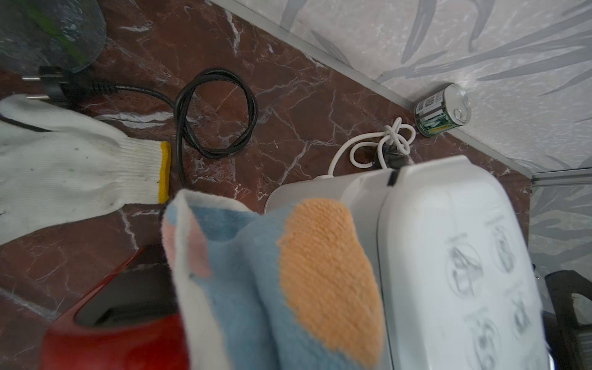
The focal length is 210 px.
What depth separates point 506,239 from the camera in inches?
4.39

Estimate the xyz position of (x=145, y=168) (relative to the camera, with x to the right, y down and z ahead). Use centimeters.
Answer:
(-17.9, -1.7, 24.9)

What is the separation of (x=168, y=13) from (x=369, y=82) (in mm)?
340

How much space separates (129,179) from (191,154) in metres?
0.073

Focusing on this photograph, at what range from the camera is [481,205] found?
10.9 centimetres

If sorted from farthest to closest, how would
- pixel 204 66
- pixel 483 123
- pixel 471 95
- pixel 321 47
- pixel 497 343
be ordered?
pixel 483 123 → pixel 471 95 → pixel 321 47 → pixel 204 66 → pixel 497 343

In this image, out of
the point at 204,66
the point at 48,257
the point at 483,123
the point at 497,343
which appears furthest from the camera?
the point at 483,123

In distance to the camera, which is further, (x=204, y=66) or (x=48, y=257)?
(x=204, y=66)

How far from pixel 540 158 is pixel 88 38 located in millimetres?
932

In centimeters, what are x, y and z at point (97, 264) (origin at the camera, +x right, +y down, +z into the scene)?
(-22.1, 8.4, 23.3)

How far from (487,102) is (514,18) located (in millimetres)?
181

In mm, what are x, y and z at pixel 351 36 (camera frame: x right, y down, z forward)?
(96, -229, 345)

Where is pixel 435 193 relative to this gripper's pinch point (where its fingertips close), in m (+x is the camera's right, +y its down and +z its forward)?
(0.069, -0.046, 0.006)

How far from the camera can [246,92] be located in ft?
0.870

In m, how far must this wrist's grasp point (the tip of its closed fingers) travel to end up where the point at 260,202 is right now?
0.215

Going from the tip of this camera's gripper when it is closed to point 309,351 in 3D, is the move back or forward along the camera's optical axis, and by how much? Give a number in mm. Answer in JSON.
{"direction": "back", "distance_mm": 50}

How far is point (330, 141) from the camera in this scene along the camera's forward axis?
1.156 feet

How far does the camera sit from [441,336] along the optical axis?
0.089 m

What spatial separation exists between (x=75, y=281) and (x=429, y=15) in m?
0.537

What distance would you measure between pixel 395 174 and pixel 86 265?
1.054ft

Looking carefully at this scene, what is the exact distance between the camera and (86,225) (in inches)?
9.12

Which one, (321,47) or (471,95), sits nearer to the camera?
(321,47)

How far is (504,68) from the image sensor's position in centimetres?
33.8

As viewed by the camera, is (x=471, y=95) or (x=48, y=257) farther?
(x=471, y=95)

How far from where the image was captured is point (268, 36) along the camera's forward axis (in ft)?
1.072

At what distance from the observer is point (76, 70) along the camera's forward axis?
0.767ft

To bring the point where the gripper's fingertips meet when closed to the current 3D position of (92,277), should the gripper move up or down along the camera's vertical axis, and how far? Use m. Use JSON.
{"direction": "down", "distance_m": 0.047}
